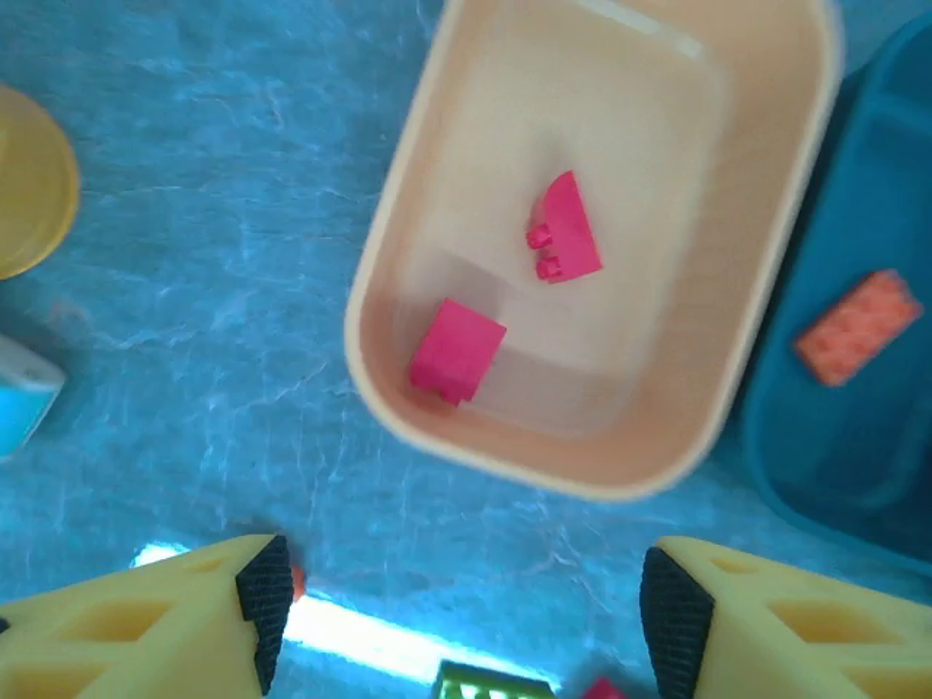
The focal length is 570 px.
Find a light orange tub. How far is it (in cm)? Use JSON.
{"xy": [685, 109], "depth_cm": 29.6}
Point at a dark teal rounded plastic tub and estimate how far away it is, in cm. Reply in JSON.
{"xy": [836, 457], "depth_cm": 32.0}
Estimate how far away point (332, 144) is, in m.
0.280
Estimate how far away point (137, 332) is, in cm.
27.4
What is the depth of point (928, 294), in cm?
32.3
